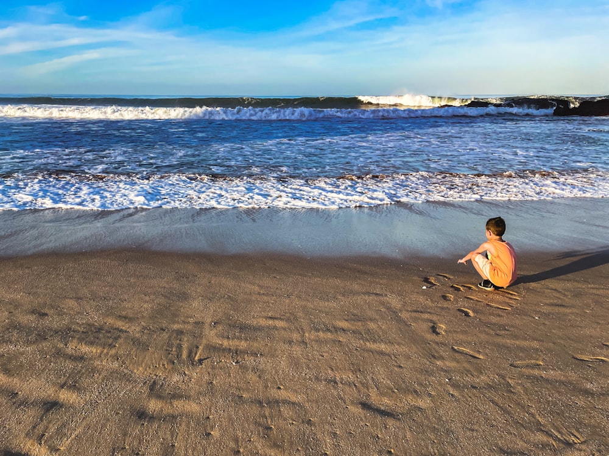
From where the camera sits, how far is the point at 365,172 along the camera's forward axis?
7.62 m

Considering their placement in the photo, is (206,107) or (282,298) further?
(206,107)

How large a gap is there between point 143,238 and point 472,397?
132 inches

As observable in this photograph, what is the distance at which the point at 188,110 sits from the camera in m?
23.2

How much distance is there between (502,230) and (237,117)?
21.4 meters

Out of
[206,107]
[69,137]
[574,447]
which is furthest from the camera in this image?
[206,107]

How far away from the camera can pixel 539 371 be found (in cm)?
215

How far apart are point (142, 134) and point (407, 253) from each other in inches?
485

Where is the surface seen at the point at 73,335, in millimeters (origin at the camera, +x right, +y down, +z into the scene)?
(-1362, 639, 2396)

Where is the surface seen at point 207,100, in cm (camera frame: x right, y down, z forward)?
(-766, -1006, 3198)

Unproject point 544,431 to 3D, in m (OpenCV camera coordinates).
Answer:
(1.03, 0.88, 1.74)

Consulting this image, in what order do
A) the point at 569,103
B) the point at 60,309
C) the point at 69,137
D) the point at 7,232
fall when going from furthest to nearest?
the point at 569,103 → the point at 69,137 → the point at 7,232 → the point at 60,309

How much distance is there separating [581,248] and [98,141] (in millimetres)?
12030

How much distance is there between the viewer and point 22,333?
7.88 ft

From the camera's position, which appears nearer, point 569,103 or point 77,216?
point 77,216

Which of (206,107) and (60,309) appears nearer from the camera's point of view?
(60,309)

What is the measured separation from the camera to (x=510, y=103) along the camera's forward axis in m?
33.0

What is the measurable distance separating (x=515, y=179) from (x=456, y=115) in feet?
74.3

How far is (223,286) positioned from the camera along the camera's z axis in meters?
3.11

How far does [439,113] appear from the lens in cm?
2809

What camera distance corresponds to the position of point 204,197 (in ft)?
18.9

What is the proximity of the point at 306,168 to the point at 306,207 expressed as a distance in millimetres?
2872

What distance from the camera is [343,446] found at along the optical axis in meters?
1.67
